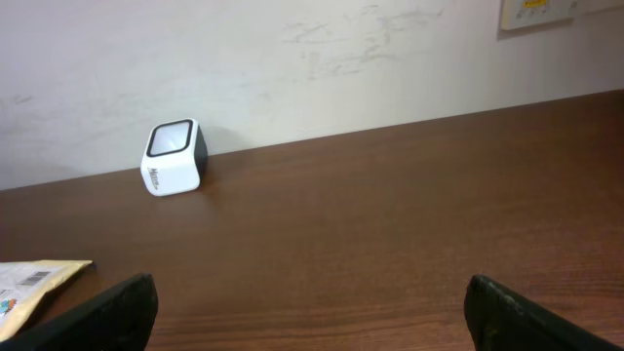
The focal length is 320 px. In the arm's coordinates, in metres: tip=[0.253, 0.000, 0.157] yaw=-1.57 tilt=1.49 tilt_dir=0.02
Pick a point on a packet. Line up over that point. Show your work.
Packet: pixel (29, 278)
Where the gripper would land: below the image
Offset right in the image ≈ -0.329 m
Offset up in the image ≈ 0.169 m
Image right, in the arm's axes = (cos(yaw), sin(yaw)) = (cos(-1.57), sin(-1.57)) = (0.001, -1.000)
Image up, in the arm's axes = (-sin(yaw), cos(yaw)) = (1.000, 0.001)
Move = offset right * image right + offset up * image up = -0.329 * (0.001, -1.000) + 0.169 * (1.000, 0.001) = (0.169, 0.329) m
Goal = tip + move = (0.253, 0.000) + (0.169, 0.329) = (0.422, 0.329) m
Distance to move = sqrt(0.169^2 + 0.329^2) = 0.370 m
Lined up already (within 0.02 m)? 0.370 >= 0.02, so no
